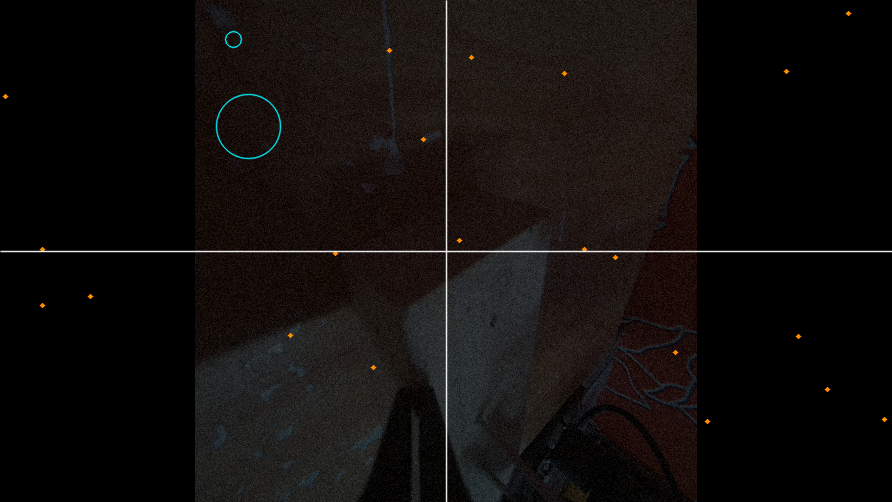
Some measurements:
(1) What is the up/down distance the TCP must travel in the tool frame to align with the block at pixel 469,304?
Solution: Up by 27mm
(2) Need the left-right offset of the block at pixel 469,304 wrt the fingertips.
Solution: Right by 18mm
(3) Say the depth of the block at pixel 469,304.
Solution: 96mm
